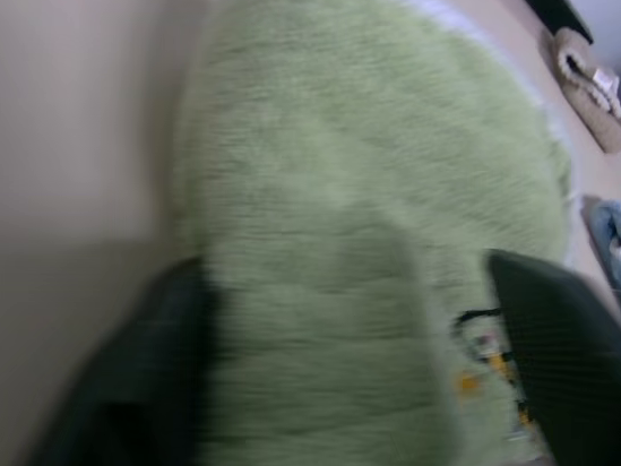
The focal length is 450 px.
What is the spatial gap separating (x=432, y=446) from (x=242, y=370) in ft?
0.135

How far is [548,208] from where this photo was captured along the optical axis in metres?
0.146

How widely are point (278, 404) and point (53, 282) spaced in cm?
5.1

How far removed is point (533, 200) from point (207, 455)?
123 mm

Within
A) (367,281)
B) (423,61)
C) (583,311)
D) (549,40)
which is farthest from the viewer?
(549,40)

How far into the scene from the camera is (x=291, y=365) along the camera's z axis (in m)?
0.084

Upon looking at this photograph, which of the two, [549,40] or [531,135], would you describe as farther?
[549,40]

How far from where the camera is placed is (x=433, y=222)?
122 millimetres

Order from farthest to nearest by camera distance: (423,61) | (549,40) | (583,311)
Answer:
(549,40) → (423,61) → (583,311)

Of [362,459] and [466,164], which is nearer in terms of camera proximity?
[362,459]

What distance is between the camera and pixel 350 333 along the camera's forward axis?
91 mm

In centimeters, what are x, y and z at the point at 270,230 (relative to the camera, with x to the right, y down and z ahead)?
(-0.8, -0.1, 9.4)

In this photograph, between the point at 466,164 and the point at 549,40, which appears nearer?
the point at 466,164

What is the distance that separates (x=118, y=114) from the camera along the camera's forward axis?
10.8 cm

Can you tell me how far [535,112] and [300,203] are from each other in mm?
112

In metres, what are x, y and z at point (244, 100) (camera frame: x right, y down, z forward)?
(-0.015, -0.030, 0.100)

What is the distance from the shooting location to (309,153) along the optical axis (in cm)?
10.4

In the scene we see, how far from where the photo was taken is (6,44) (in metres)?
0.101

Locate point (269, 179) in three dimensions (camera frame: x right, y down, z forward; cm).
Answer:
(-0.9, -1.2, 9.6)

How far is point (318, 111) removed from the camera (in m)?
0.109

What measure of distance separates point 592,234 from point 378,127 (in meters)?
0.319

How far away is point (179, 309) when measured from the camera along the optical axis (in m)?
0.075

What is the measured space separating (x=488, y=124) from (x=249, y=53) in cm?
8.2
